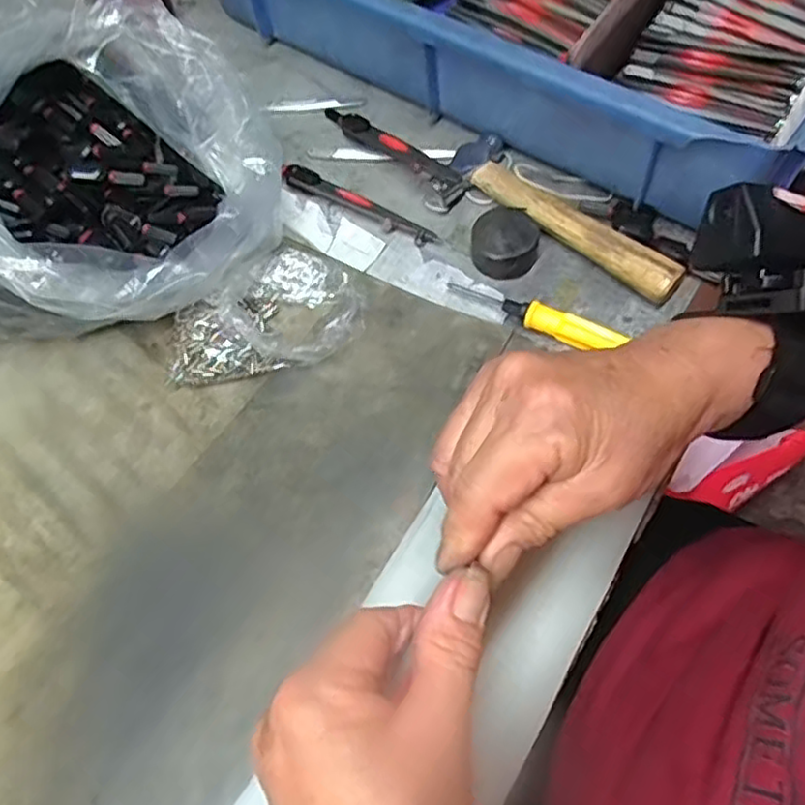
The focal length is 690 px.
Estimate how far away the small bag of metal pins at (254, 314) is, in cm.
38.4
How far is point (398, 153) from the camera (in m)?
0.43
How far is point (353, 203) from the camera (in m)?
0.43
